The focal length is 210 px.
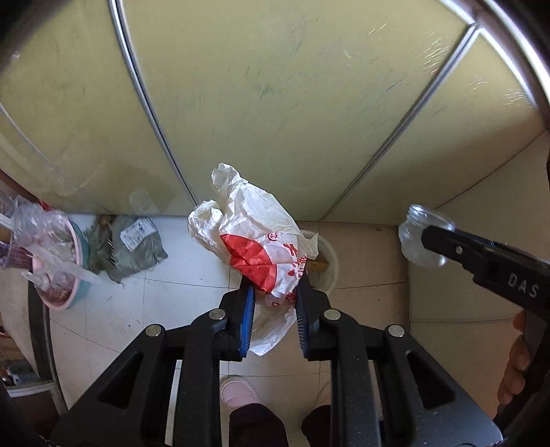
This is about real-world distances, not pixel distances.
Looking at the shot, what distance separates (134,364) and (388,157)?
0.392 meters

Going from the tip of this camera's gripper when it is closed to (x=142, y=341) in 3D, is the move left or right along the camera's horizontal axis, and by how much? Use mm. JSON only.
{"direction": "left", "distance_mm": 47}

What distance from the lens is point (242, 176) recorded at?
0.388m

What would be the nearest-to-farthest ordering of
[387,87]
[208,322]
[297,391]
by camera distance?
[208,322] < [387,87] < [297,391]

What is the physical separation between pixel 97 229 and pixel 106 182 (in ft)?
0.967

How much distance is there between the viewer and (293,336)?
0.554 m

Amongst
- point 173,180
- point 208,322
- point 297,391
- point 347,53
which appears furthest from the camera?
point 297,391

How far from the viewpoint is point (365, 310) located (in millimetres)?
592

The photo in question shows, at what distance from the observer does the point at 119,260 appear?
19.80 inches

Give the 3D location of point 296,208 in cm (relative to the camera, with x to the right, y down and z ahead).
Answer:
(5.3, -3.2, 53.9)

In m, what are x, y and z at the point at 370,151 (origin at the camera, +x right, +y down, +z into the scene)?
(0.152, -0.113, 0.303)

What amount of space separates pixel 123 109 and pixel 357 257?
694 mm

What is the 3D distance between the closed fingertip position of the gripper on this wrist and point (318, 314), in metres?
0.057

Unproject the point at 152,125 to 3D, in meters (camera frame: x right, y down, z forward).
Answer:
(-0.174, -0.135, 0.238)

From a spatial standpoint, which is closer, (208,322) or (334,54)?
(208,322)

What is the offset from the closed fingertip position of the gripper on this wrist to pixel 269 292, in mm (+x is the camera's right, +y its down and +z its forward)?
(-3, -1, -33)

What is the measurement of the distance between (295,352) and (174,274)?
1.411ft

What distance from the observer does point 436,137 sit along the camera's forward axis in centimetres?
24.2

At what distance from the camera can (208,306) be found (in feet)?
1.835

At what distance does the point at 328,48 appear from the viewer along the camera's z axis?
0.485 ft

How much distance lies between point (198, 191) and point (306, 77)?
0.339 metres

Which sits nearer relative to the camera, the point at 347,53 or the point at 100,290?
the point at 347,53

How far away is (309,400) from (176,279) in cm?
56.9

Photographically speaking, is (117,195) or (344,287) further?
(344,287)

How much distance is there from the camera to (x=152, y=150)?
29.2 cm

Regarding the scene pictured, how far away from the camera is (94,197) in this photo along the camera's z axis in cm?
44.0

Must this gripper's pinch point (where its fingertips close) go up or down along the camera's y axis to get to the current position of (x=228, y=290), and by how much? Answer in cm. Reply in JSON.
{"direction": "down", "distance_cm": 16.5}
